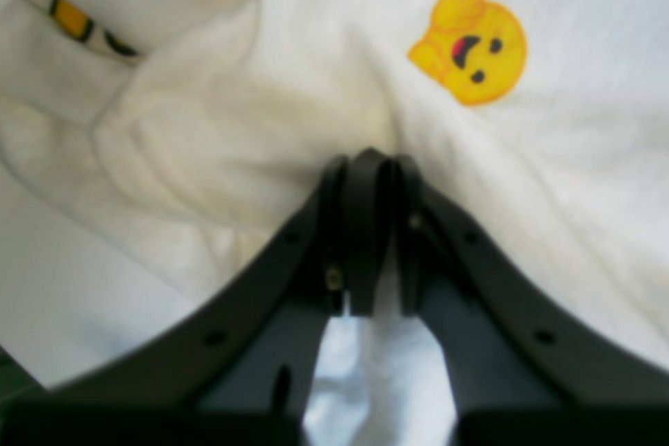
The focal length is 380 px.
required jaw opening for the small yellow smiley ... 1.4 in
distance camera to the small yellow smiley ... 4.7 in
